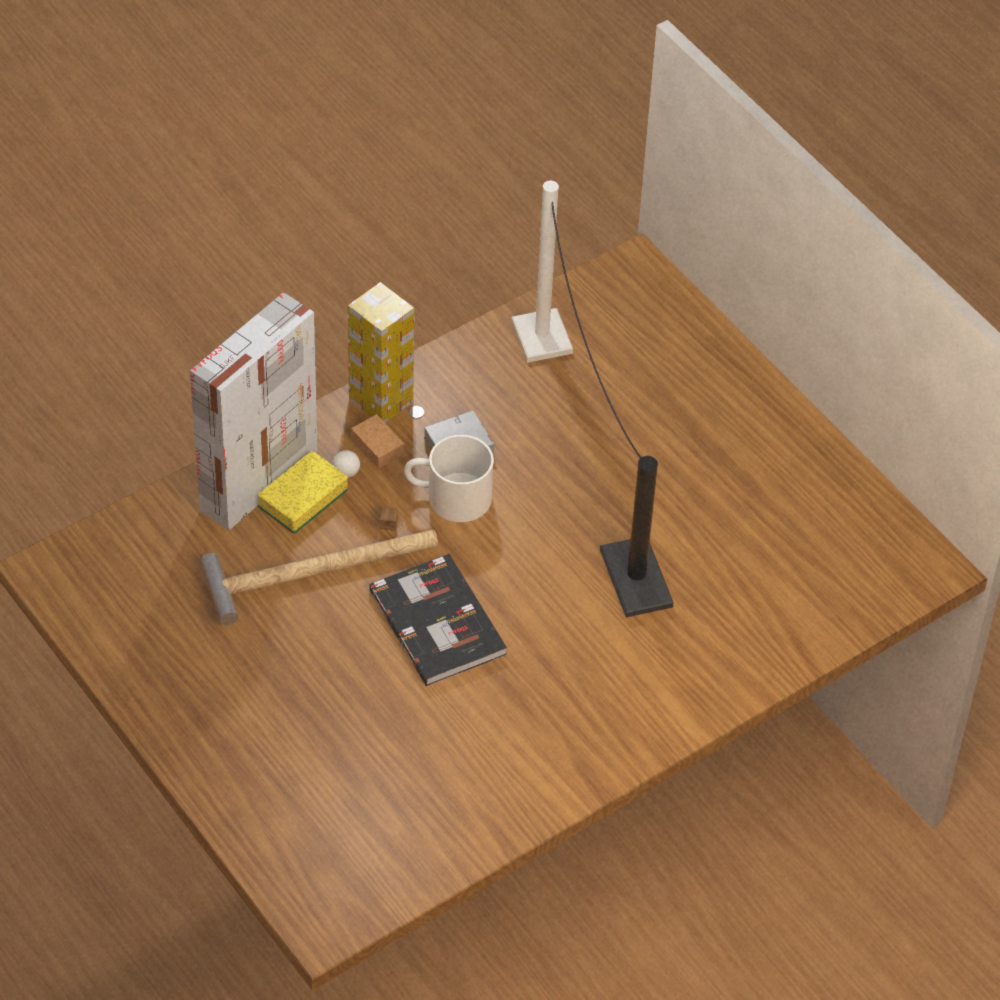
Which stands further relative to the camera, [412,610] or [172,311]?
[172,311]

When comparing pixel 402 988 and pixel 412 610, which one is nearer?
pixel 412 610

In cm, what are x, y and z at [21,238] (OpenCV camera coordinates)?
(-87.0, -47.5, 580.9)

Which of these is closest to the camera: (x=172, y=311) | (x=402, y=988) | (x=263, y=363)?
(x=263, y=363)

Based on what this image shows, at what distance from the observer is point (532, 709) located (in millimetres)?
4406

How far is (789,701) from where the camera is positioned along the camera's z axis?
14.576 feet

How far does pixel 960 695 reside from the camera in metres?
4.793

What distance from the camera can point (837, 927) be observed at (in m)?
4.949

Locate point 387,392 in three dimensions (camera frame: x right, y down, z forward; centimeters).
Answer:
(-16.4, -15.7, 467.0)

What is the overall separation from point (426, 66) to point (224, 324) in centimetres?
75.7

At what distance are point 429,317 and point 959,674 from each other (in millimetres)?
1381

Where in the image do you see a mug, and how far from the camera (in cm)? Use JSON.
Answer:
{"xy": [457, 477], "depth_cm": 465.4}

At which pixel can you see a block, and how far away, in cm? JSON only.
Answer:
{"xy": [388, 518], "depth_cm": 457.8}

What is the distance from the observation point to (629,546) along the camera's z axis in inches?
179.92

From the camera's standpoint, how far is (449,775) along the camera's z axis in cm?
433.4

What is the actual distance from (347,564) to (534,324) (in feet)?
1.758

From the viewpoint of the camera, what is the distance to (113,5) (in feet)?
20.343

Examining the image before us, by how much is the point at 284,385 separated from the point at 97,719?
91.1 centimetres

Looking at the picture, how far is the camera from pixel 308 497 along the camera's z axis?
458.7cm
